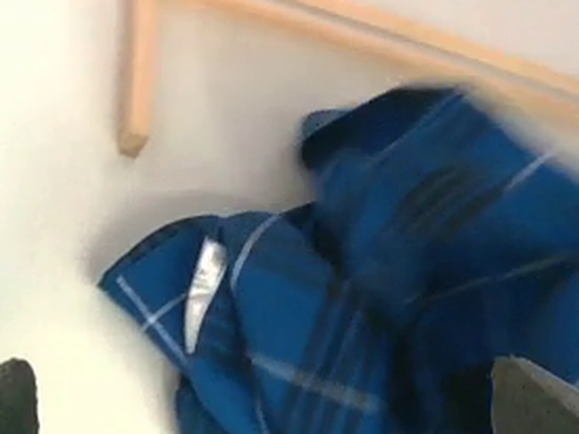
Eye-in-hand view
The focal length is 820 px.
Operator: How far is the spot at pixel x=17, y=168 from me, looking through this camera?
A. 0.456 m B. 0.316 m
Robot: A
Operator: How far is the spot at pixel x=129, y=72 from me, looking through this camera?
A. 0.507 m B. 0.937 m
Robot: A
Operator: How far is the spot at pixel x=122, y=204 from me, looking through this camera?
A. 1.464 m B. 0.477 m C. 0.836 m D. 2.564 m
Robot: B
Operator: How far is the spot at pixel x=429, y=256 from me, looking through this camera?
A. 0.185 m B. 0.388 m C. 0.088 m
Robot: B
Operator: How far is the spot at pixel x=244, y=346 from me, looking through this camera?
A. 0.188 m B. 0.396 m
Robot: B
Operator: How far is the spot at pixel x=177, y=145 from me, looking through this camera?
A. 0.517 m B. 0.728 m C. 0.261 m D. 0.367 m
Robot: A
